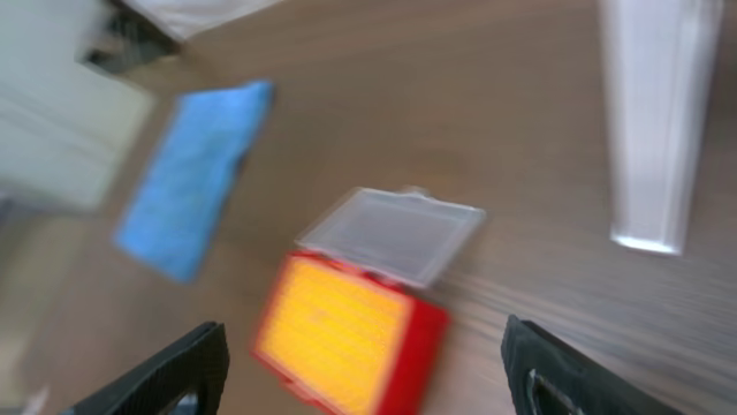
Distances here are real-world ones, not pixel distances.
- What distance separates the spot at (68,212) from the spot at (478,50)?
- Somewhere around 1429 mm.
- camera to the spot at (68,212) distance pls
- The depth is 1251 mm.
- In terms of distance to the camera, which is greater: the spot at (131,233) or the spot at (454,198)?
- The spot at (131,233), by depth.
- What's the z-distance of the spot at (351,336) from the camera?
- It's roughly 246 mm from the lens.
